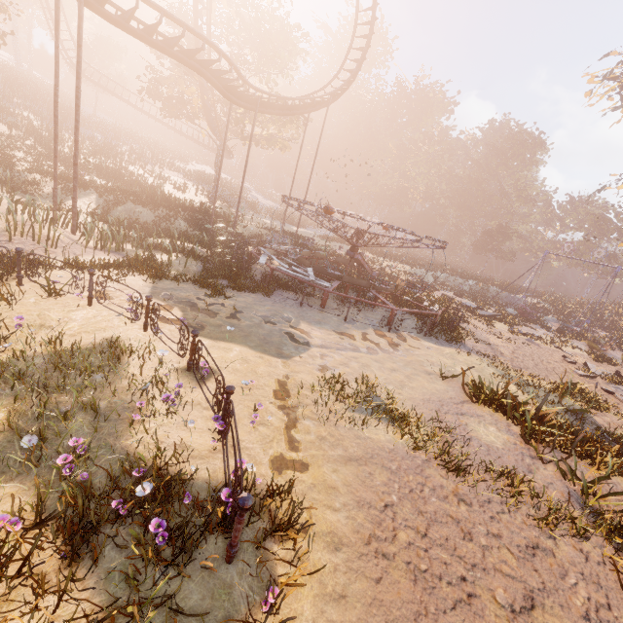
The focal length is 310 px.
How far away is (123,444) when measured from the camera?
15.3ft

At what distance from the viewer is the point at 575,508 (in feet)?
19.4

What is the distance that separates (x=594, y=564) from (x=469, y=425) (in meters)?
3.10

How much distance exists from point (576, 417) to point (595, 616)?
7248mm

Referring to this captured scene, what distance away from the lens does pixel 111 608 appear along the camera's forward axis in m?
2.94

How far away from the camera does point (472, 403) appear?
889cm

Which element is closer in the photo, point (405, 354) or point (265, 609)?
point (265, 609)

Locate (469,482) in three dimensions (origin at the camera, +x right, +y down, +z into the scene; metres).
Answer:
(2.95, 3.18, 5.80)

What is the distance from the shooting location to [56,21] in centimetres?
1191

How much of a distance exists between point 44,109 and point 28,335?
46.4 metres

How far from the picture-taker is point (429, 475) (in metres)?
5.75

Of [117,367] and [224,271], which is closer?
[117,367]

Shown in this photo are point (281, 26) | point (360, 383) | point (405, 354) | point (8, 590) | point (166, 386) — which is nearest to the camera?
point (8, 590)

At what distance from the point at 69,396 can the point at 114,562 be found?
322 centimetres

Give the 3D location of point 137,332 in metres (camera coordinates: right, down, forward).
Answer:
(-4.28, 0.52, 7.68)

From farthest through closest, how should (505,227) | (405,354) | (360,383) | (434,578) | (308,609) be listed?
(505,227), (405,354), (360,383), (434,578), (308,609)

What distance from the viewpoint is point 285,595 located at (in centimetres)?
302

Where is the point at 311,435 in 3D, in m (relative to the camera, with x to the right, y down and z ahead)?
(-0.01, 2.36, 5.93)

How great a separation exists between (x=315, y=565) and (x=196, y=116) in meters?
36.2

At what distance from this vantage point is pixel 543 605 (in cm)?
402

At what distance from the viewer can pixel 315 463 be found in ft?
17.3

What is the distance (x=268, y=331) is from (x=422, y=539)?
679cm

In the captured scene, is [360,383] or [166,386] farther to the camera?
[360,383]
